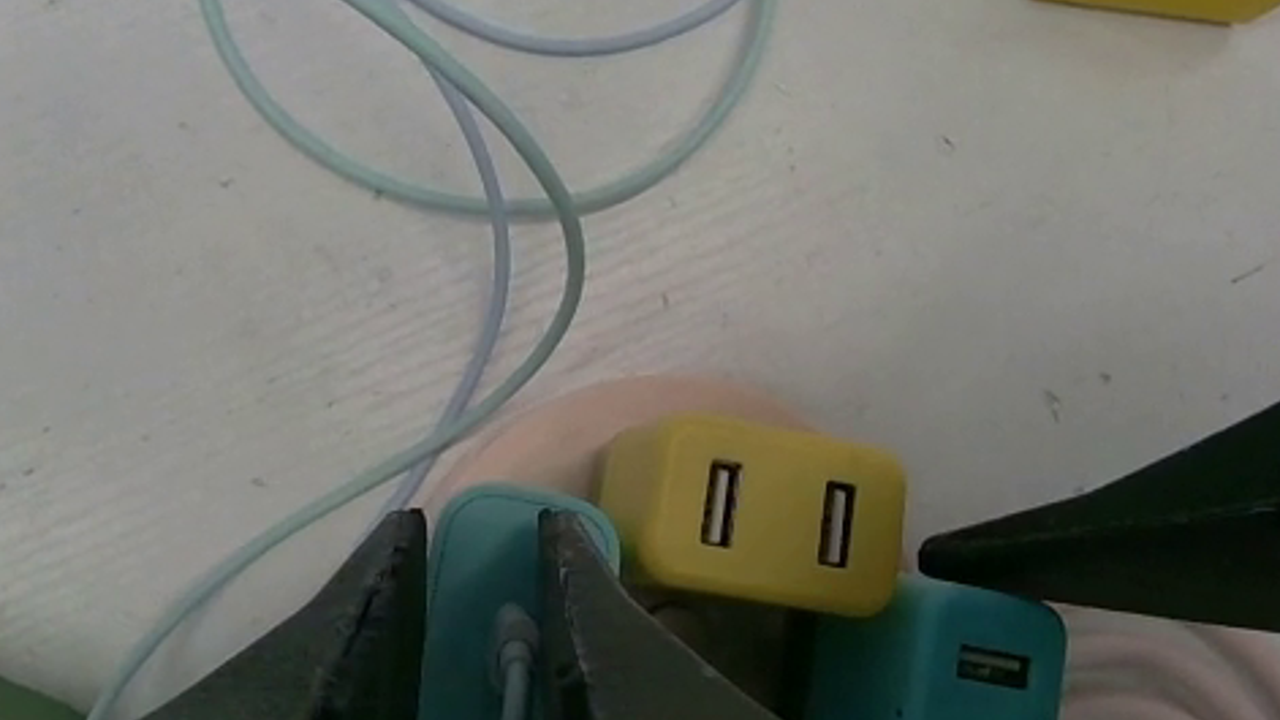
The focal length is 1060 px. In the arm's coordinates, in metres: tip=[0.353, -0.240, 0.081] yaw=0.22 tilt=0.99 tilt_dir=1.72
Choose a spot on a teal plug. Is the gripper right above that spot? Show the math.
Teal plug: at (476, 650)
Where the gripper would land: (485, 528)
Gap right in the image ≈ -0.002 m
Gap up in the image ≈ -0.017 m
Image right, in the arm's axes = (cos(yaw), sin(yaw)) = (cos(0.22), sin(0.22)) = (0.976, 0.218)
Image up, in the arm's axes = (-sin(yaw), cos(yaw)) = (-0.218, 0.976)
Move = gap right × image right + gap up × image up = -0.002 × (0.976, 0.218) + (-0.017) × (-0.218, 0.976) = (0.002, -0.017) m
Target = tip + move = (0.353, -0.240) + (0.002, -0.017) = (0.355, -0.257) m
Distance to move = √(0.002² + (-0.017)²) = 0.017 m
Lined up (within 0.02 m)? 0.017 < 0.02, so yes
